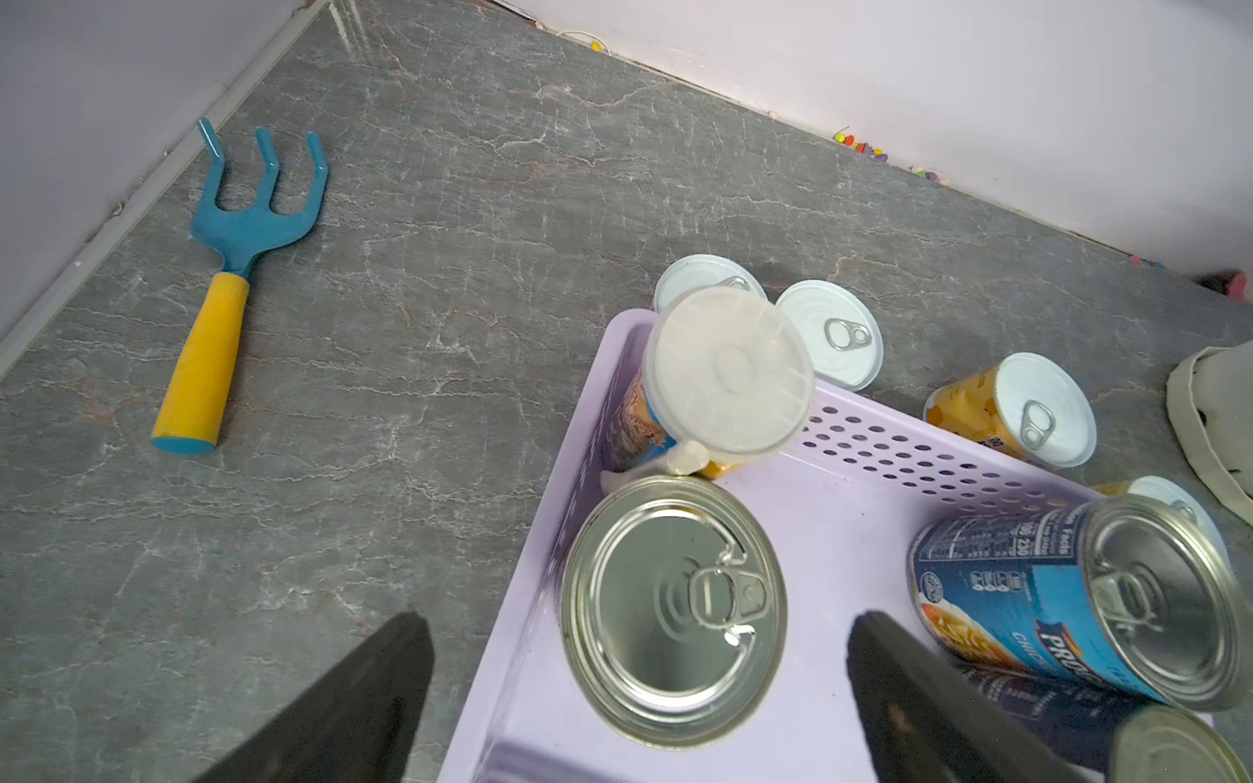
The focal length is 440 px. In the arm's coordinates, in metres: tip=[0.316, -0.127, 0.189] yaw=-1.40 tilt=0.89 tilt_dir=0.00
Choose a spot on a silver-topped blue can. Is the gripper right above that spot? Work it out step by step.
Silver-topped blue can: at (674, 609)
Going straight down, the gripper lands at: (598, 617)
Error right in the image ≈ 0.026 m
Error up in the image ≈ 0.002 m
Image right, in the arm's axes = (cos(yaw), sin(yaw)) = (cos(-1.40), sin(-1.40)) = (0.170, -0.985)
Image up, in the arm's axes = (-sin(yaw), cos(yaw)) = (0.985, 0.170)
Move = error right × image right + error up × image up = 0.026 × (0.170, -0.985) + 0.002 × (0.985, 0.170) = (0.006, -0.025) m
Target = tip + move = (0.316, -0.127) + (0.006, -0.025) = (0.322, -0.152) m
Length of the move = √(0.006² + (-0.025)²) = 0.026 m
Lined up (within 0.02 m)? 0.026 ≥ 0.02, so no
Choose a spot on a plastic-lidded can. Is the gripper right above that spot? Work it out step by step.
Plastic-lidded can: at (728, 380)
Going straight down, the gripper lands at: (598, 617)
Error right in the image ≈ 0.042 m
Error up in the image ≈ 0.073 m
Image right, in the arm's axes = (cos(yaw), sin(yaw)) = (cos(-1.40), sin(-1.40)) = (0.170, -0.985)
Image up, in the arm's axes = (-sin(yaw), cos(yaw)) = (0.985, 0.170)
Move = error right × image right + error up × image up = 0.042 × (0.170, -0.985) + 0.073 × (0.985, 0.170) = (0.079, -0.029) m
Target = tip + move = (0.316, -0.127) + (0.079, -0.029) = (0.395, -0.156) m
Length of the move = √(0.079² + (-0.029)²) = 0.084 m
Lined up (within 0.02 m)? 0.084 ≥ 0.02, so no
